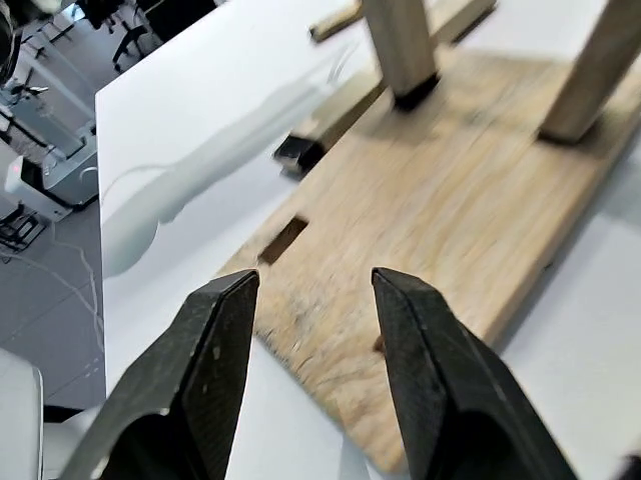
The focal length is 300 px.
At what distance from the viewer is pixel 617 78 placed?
0.12m

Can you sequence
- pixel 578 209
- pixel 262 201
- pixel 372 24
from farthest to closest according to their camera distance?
pixel 262 201 → pixel 372 24 → pixel 578 209

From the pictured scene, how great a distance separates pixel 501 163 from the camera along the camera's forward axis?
155 millimetres

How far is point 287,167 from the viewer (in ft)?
0.81

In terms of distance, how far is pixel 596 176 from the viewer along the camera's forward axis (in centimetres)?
13.6

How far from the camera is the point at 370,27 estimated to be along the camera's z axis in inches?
6.97

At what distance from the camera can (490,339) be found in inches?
4.98

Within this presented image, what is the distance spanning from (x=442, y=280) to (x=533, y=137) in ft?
0.30

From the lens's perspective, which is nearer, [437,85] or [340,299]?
[340,299]

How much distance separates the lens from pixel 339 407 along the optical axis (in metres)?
0.13

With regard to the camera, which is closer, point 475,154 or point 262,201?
point 475,154

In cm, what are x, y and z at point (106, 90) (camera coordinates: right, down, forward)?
(-38.1, -30.3, 54.6)

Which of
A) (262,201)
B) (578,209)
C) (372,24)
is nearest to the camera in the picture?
(578,209)

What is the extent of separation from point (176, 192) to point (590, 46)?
0.31 metres

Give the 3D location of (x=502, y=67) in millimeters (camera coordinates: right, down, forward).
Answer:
(113, -117, 186)

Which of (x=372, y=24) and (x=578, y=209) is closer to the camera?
(x=578, y=209)

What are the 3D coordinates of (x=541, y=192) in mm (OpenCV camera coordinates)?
(102, -30, 140)

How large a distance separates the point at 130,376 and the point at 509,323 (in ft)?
0.48

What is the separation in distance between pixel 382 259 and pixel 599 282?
94 millimetres

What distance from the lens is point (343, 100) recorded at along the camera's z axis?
0.24 metres

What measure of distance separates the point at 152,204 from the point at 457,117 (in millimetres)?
284

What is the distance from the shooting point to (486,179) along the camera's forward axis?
153 mm

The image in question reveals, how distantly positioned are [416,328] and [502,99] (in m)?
0.17
